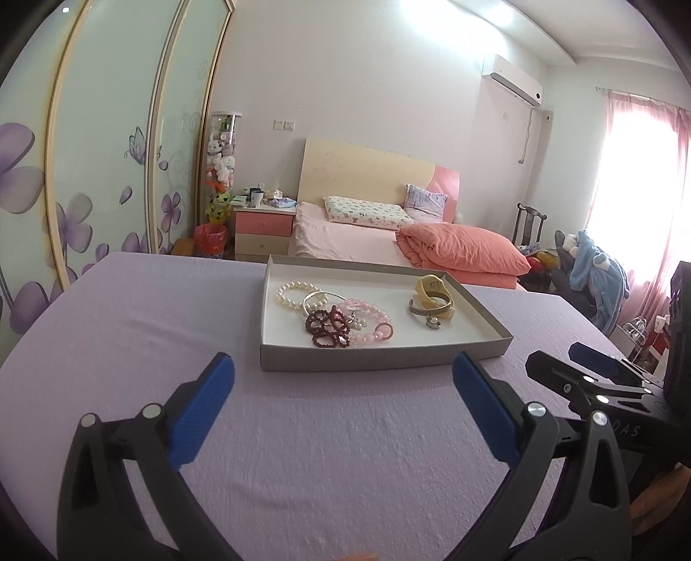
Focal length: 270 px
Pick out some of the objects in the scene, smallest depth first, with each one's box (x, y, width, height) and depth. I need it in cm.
- shallow gray box: [260, 255, 253, 117], 23.6 cm
- pink bead bracelet: [336, 299, 58, 47], 32.3 cm
- pearl bracelet: [276, 281, 52, 32], 34.9 cm
- silver bangle: [409, 292, 44, 38], 36.7 cm
- yellow bracelet: [415, 274, 40, 45], 43.3 cm
- pink folded quilt: [396, 223, 134, 65], 123.3 cm
- red trash bin: [194, 223, 34, 35], 172.8 cm
- floral pillow: [324, 195, 90, 35], 184.0 cm
- pink nightstand: [235, 205, 61, 57], 191.5 cm
- bed: [288, 139, 214, 147], 209.3 cm
- floral pillow: [404, 184, 44, 39], 220.4 cm

